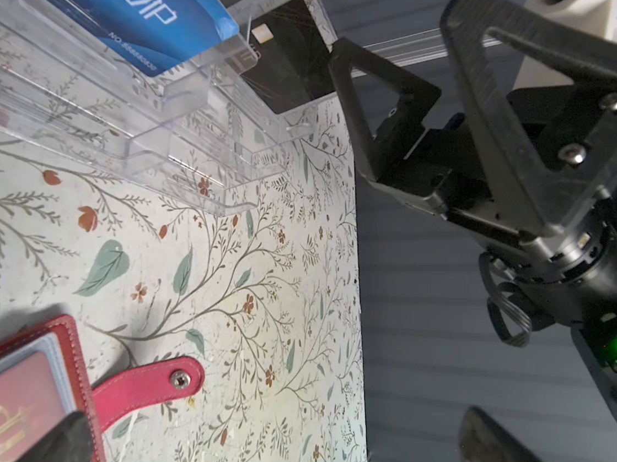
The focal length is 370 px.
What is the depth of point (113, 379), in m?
0.18
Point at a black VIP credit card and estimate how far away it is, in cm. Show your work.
Location: (289, 79)
Opposite edges: (244, 78), (323, 40)
Size in pixels = √((323 − 244)² + (78 − 40)²) = 88 px
Actual size ≈ 4.9 cm
Distance = focal length × actual size / size in pixels = 370 × 4.9 / 88 = 20.6 cm
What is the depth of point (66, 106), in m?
0.17
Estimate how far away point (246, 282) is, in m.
0.32
